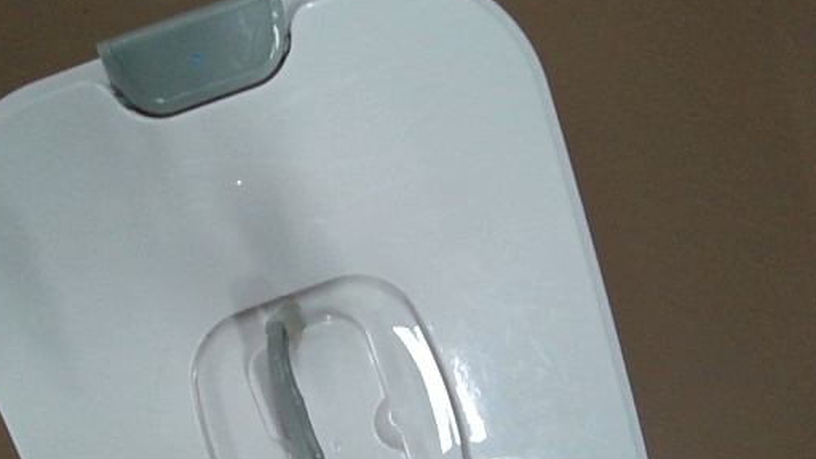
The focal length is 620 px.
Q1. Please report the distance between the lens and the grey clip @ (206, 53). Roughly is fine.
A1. about 8 inches

